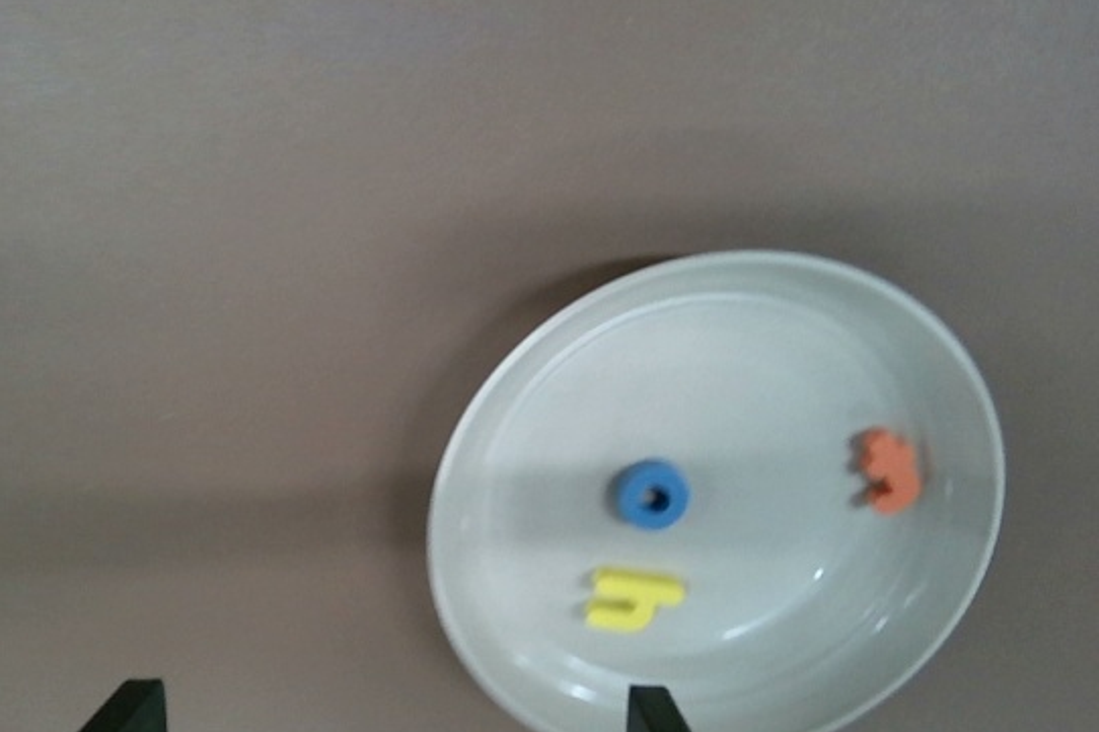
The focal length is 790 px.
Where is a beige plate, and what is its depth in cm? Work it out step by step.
Position in the image: (511, 436)
Edges: (430, 509), (1002, 509)
Span in pixels = 1002 - 430 = 572 px
Physical span ~ 19.7 cm
Depth = focal length * physical span / span in pixels = 790 * 19.7 / 572 = 27.2 cm
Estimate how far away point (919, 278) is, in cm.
26.8
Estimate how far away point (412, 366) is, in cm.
27.7
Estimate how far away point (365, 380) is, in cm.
27.8
